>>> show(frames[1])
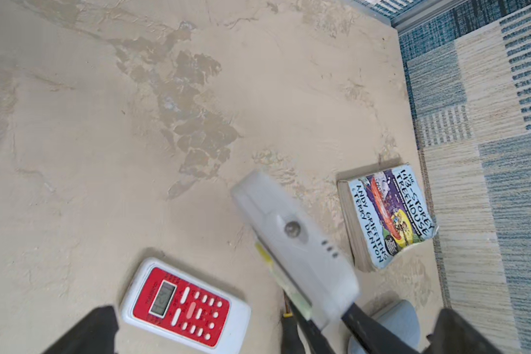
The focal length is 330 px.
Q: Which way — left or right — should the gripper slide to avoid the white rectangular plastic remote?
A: right
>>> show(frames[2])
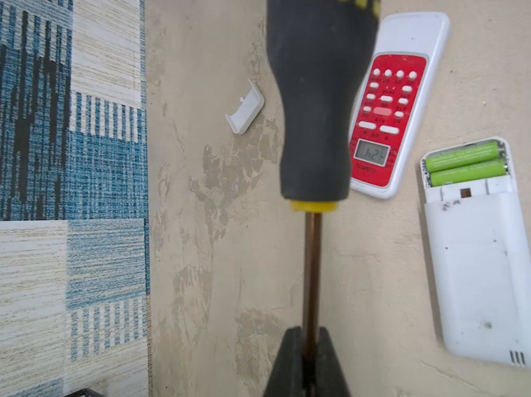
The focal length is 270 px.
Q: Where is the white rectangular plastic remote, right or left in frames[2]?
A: right
